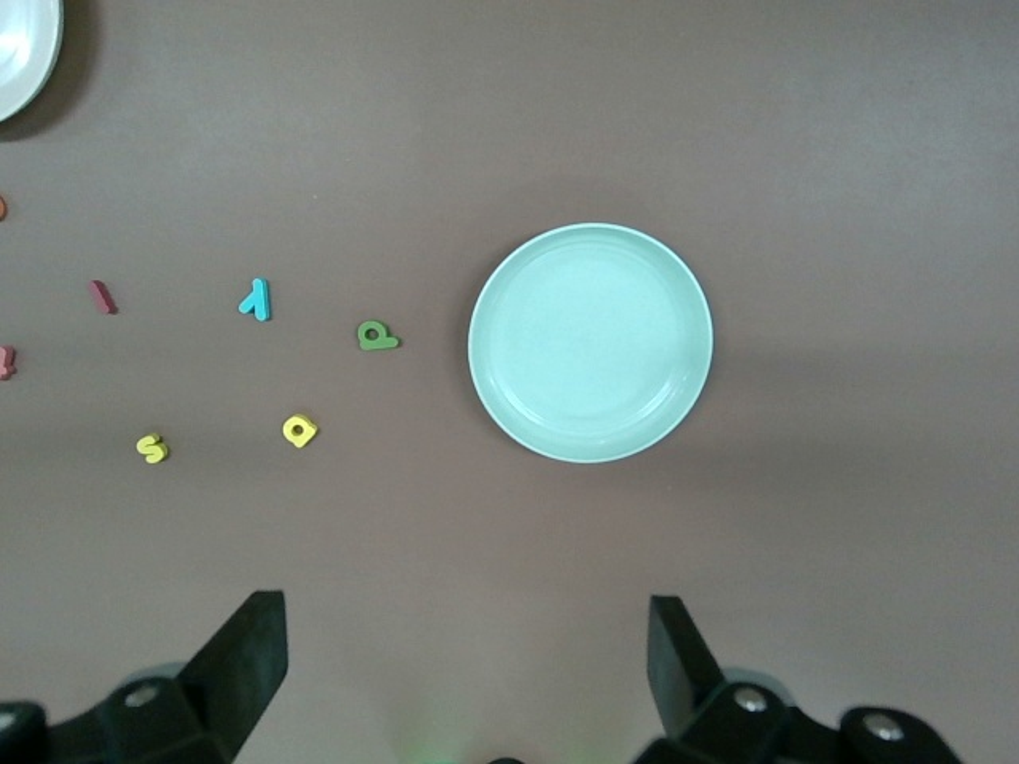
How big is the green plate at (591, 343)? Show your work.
Physical size ≈ 19.8 cm
Opposite edges: (468, 343), (714, 343)
Size in the image = 714 - 468 = 246 px
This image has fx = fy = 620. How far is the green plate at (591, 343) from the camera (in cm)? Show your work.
Depth = focal length * physical size / size in the image = 620 * 19.8 / 246 = 49.9 cm
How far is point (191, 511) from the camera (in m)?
0.57
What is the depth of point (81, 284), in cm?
51.4
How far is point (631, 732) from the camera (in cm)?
63.1
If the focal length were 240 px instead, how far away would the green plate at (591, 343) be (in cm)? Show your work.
Depth = focal length * physical size / size in the image = 240 * 19.8 / 246 = 19.3 cm
